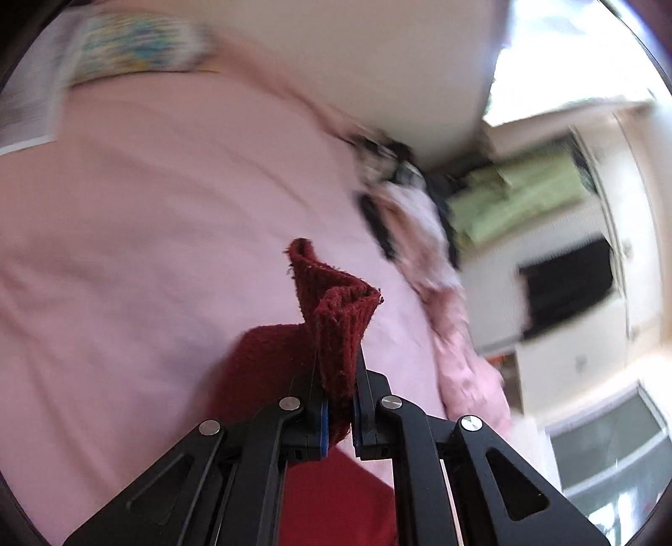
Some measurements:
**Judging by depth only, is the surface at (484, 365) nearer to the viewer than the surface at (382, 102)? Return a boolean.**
false

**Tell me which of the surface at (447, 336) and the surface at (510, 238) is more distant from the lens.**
That's the surface at (510, 238).

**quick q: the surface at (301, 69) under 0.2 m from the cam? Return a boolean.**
false

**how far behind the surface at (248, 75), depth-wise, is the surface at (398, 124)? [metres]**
Looks like 0.426 m.

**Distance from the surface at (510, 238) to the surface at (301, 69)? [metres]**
I'd say 1.477 m.

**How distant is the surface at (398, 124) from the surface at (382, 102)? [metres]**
Around 0.179 m.

